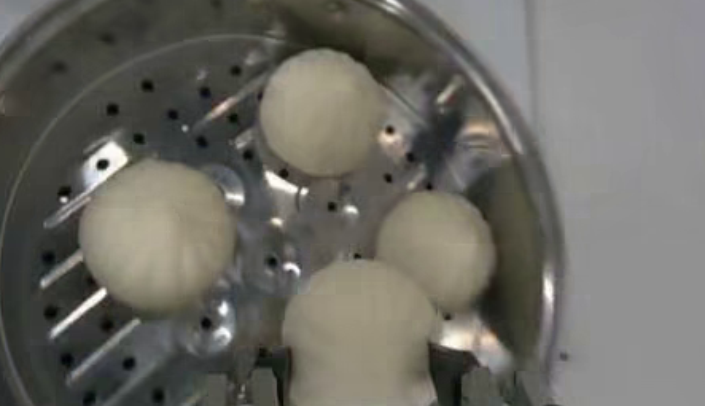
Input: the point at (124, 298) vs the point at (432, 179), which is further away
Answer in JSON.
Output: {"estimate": "point at (432, 179)"}
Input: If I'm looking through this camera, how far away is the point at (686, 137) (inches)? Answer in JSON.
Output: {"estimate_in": 20.5}
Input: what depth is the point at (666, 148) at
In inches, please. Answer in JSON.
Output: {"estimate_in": 20.1}
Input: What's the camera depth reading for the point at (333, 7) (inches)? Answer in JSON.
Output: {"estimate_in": 12.1}
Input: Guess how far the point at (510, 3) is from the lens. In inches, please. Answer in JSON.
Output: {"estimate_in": 24.6}
